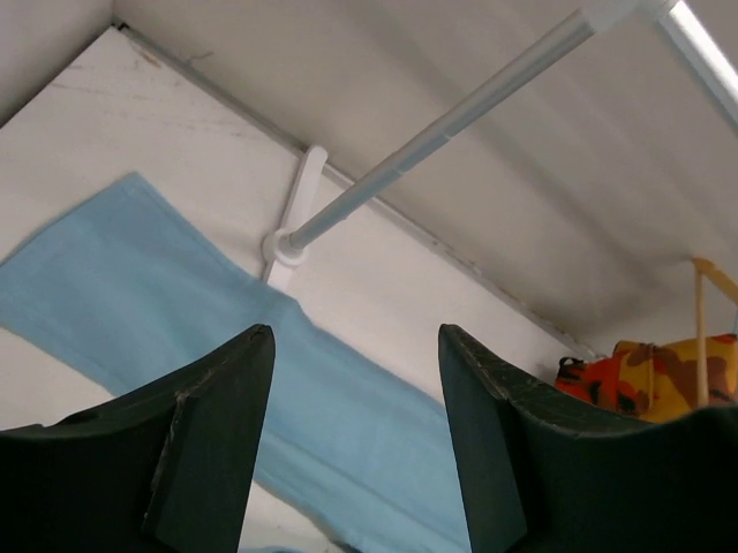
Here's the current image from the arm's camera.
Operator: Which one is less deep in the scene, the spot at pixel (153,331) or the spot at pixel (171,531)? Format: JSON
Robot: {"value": "spot at pixel (171,531)"}
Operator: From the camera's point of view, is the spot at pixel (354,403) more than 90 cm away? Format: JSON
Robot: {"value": false}
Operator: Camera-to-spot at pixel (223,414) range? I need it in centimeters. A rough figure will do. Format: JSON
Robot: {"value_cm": 10}
